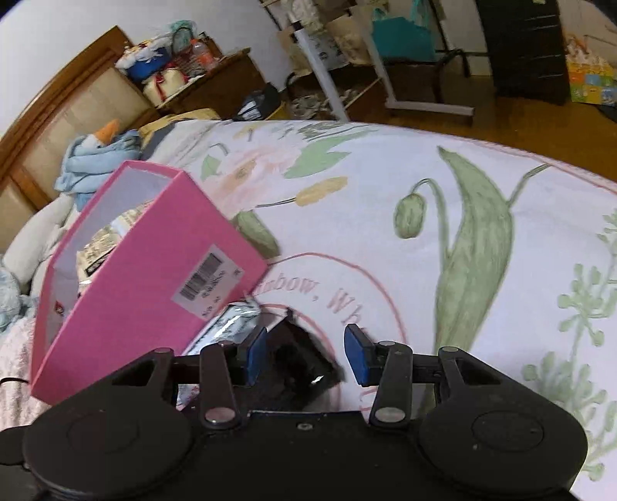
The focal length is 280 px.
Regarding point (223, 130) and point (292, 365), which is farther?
point (223, 130)

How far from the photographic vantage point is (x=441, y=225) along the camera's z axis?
0.18 meters

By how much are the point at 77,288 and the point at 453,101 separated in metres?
1.39

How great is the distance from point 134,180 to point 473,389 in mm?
461

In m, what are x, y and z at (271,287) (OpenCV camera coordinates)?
(-0.024, 0.015, 0.221)

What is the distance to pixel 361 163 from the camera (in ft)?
0.85

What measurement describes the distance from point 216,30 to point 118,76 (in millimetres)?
636

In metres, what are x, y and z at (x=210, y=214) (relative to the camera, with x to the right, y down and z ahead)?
(-0.062, -0.036, 0.185)

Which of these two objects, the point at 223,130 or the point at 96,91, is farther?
the point at 96,91

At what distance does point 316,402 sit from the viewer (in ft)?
0.49

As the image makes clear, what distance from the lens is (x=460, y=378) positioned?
6.5 centimetres

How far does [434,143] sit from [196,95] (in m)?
1.11

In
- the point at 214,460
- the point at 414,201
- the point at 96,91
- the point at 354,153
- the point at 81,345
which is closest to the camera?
the point at 214,460

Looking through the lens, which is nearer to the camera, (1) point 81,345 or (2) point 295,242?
(1) point 81,345

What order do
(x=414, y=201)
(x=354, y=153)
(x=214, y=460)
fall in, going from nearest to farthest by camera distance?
(x=214, y=460) → (x=414, y=201) → (x=354, y=153)

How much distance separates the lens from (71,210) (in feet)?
2.67

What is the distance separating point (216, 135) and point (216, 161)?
15.8 centimetres

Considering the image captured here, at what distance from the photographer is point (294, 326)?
0.18 metres

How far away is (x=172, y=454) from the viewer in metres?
0.04

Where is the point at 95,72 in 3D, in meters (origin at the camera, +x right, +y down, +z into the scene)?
(-0.993, -0.936, 0.850)

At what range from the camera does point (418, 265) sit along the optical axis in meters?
0.17

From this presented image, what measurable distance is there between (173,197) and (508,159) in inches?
10.47

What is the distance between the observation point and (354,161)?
10.46 inches
